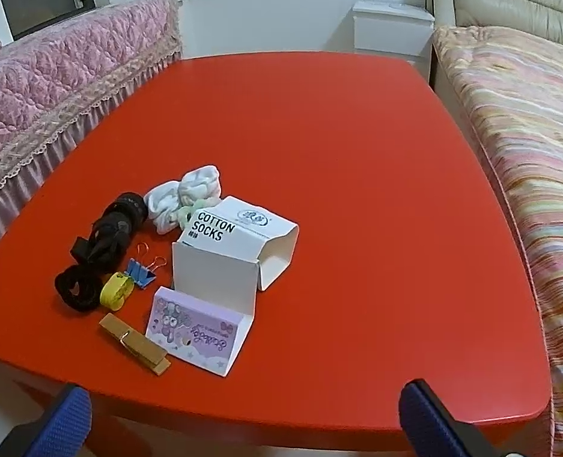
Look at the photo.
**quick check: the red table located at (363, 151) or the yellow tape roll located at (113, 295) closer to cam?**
yellow tape roll

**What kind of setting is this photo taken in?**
It is an indoor room with fabric-covered furniture on both sides.

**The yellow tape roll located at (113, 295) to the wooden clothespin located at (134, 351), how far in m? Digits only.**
0.051

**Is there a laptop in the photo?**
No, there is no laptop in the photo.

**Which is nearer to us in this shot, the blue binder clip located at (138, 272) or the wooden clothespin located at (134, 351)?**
wooden clothespin

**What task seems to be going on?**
Possibly sorting or tidying small household items.

